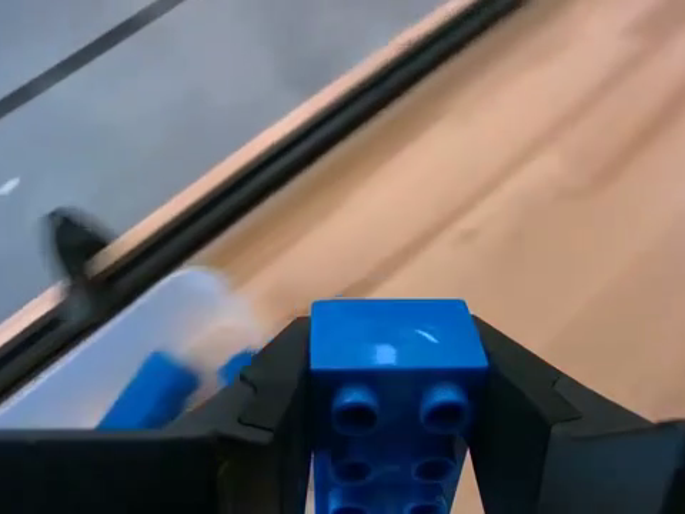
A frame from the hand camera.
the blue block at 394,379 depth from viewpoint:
7.9 cm
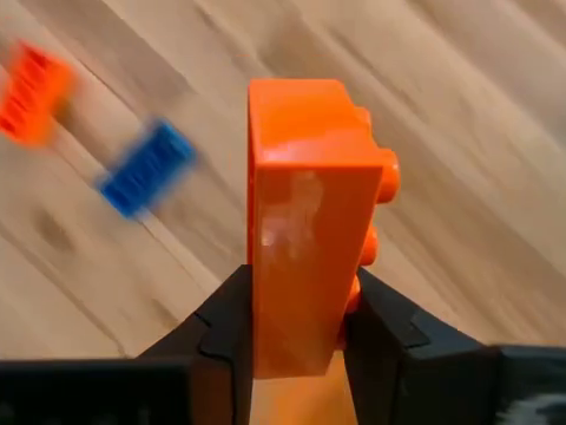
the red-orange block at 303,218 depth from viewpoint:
6.6 cm
